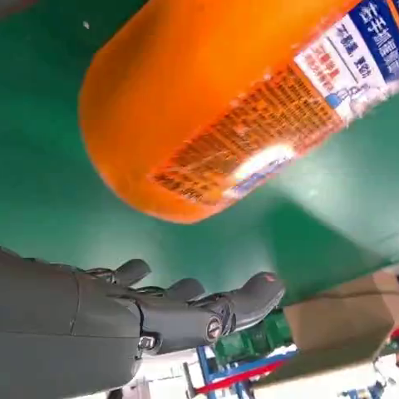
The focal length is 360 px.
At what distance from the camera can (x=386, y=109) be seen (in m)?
0.254

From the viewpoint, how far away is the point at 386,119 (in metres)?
0.264

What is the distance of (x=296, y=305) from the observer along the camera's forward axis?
734 millimetres

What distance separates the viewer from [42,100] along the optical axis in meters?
0.175

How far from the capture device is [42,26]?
0.466 ft

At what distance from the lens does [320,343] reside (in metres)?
0.681

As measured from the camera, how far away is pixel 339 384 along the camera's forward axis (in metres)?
0.494
